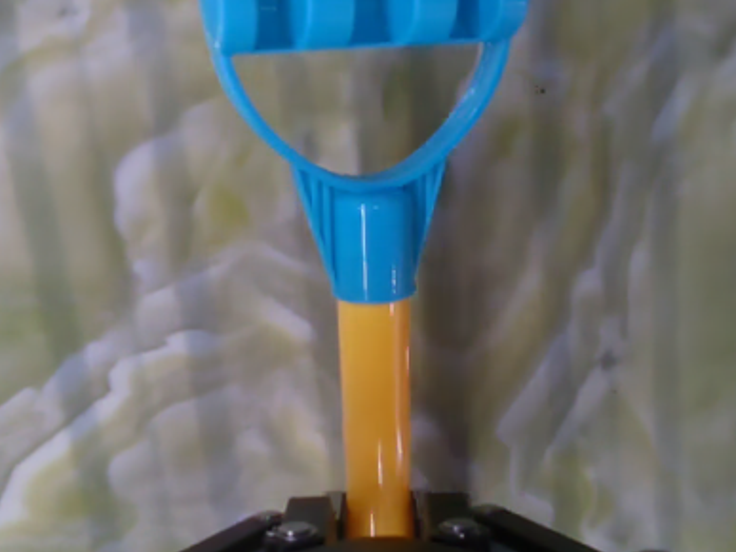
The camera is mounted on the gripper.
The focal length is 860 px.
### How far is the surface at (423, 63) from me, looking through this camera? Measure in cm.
Roughly 26 centimetres

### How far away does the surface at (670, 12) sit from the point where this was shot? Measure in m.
Roughly 0.27 metres

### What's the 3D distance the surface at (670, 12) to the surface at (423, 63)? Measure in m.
Roughly 0.08 metres

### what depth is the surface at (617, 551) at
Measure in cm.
Roughly 32 centimetres

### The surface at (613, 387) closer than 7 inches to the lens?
No

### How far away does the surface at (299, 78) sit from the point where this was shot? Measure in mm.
Roughly 259 millimetres

